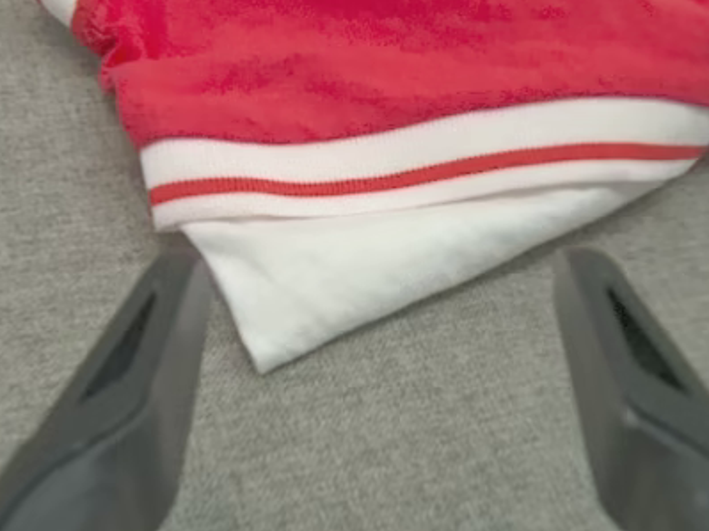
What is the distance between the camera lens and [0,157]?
18.0cm

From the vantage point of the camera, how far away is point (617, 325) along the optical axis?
0.294 ft

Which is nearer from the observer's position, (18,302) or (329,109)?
(18,302)

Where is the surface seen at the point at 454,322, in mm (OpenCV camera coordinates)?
(19, 11, 170)

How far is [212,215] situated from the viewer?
0.164 metres

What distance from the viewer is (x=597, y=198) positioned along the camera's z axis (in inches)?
7.08

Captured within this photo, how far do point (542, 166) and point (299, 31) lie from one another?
6.3 centimetres

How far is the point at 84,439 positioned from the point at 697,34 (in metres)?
0.160

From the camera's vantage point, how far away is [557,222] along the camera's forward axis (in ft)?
0.583

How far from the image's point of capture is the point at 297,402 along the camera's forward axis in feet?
0.507

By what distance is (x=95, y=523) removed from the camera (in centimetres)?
7.5

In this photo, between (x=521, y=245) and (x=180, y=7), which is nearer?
(x=521, y=245)

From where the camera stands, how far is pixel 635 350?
0.089 m

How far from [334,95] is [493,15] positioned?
0.041 metres

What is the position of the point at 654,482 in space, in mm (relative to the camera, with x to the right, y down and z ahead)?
(26, 19, 77)

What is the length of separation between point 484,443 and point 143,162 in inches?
3.27

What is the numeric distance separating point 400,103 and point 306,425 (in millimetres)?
68

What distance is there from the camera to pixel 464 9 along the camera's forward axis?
0.190 meters

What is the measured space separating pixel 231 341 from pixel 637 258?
9.0 cm

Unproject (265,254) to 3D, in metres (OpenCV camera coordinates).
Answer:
(-0.016, -0.002, 0.162)
